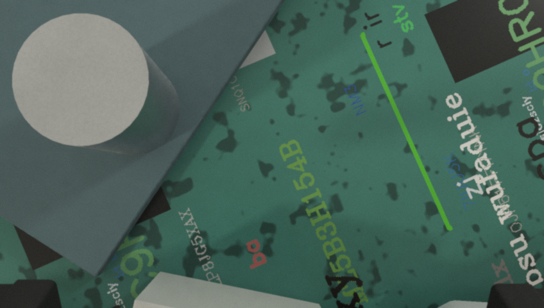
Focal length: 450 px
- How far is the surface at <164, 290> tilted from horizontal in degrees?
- 90 deg.
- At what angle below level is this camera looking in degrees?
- 86 deg.
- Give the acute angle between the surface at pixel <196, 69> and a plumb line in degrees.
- 90 deg.
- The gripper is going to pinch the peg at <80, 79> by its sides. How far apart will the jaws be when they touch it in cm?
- 3.6 cm.
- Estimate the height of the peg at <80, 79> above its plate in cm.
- 5.6 cm.
